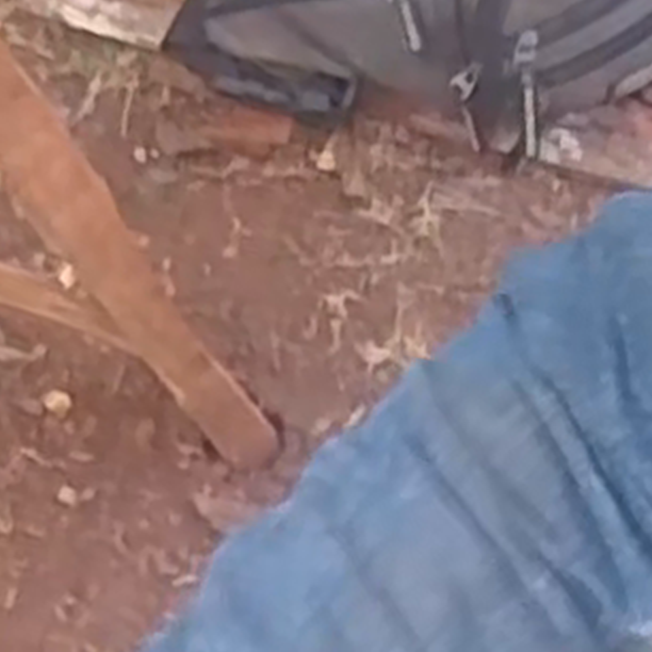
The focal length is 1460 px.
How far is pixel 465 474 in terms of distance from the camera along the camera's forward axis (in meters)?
0.323

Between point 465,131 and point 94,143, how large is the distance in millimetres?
205

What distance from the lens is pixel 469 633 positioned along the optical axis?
31.5cm

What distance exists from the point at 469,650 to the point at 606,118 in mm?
493

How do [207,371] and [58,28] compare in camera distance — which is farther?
[58,28]

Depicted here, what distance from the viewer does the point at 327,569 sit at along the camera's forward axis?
32.5 cm

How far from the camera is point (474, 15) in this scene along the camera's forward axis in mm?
705

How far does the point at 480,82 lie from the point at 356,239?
0.104 m

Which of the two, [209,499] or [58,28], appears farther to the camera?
[58,28]

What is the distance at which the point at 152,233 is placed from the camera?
2.531 ft

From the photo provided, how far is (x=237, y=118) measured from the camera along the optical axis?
792 millimetres

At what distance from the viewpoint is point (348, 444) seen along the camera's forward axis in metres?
0.346

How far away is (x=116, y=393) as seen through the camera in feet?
2.353

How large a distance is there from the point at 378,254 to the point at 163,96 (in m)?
0.166

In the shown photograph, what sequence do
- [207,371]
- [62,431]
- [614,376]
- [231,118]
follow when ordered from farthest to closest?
[231,118]
[62,431]
[207,371]
[614,376]

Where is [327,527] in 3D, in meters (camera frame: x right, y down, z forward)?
(0.000, 0.045, 0.334)

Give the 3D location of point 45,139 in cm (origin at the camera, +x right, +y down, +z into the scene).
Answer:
(-9.1, -6.1, 48.0)

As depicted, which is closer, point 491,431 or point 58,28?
point 491,431

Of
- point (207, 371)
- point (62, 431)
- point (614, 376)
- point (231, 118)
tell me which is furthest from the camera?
point (231, 118)

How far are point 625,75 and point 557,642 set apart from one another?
491mm

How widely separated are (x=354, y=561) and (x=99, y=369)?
1.371 feet

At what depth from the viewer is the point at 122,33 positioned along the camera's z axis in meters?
0.838

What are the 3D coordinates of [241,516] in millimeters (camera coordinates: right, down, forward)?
(-38, 86, 680)
